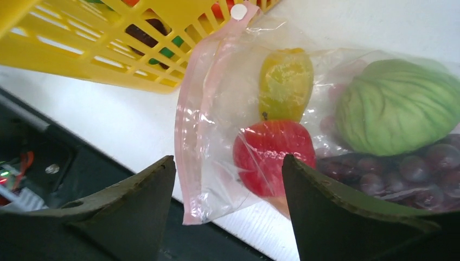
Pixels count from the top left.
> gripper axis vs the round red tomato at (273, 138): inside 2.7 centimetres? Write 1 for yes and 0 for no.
0
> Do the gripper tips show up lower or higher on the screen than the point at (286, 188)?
higher
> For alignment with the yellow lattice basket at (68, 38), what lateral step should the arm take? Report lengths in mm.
left by 89 millimetres
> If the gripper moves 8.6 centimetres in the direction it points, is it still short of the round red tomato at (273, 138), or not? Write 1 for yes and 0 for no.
0
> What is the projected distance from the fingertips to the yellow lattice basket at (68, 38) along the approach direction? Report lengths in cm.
roughly 4.1 centimetres
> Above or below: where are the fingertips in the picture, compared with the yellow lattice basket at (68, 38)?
below
